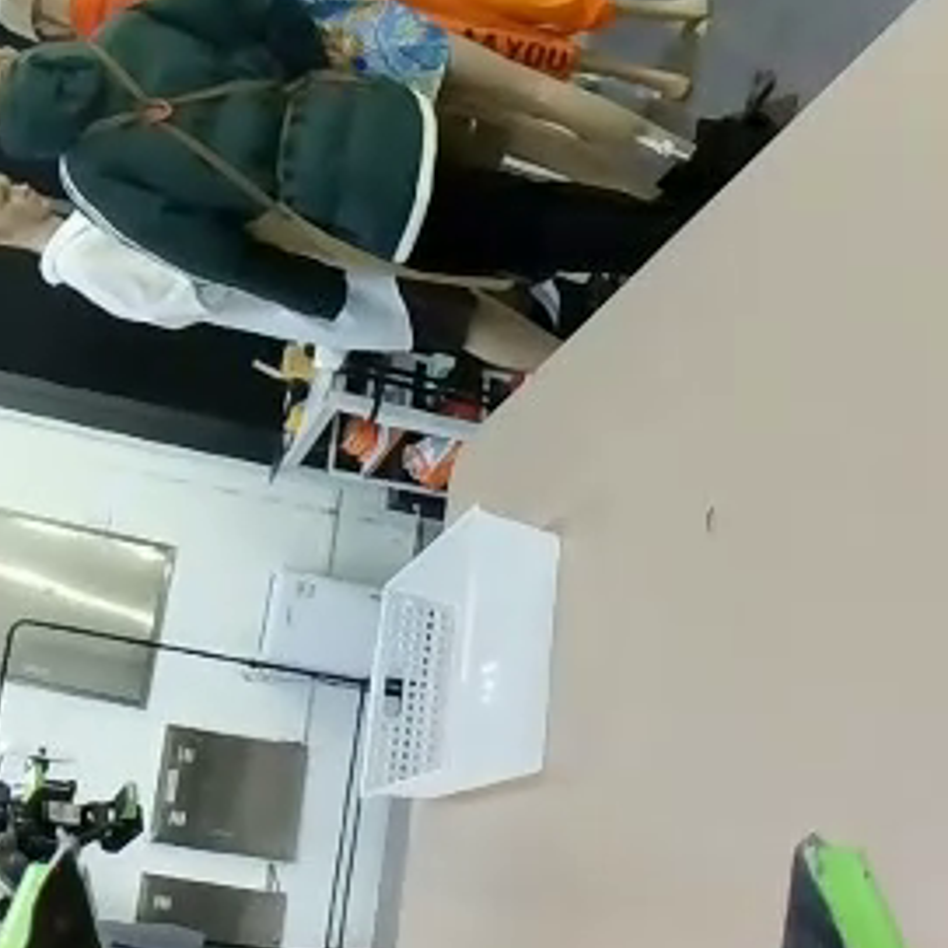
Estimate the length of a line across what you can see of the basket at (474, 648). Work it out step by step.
Real size ≈ 25.2 cm
Edge pixels: (451, 795), (473, 513)
Size in pixels = √((473 − 451)² + (795 − 513)²) = 283 px
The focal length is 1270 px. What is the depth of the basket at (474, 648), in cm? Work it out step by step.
Depth = focal length × real size / size in pixels = 1270 × 25.2 / 283 = 113.1 cm
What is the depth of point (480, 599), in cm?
107.3
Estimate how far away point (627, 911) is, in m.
0.762
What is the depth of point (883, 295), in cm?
62.8
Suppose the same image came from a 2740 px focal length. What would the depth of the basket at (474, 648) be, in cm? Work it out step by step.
Depth = focal length × real size / size in pixels = 2740 × 25.2 / 283 = 244.0 cm
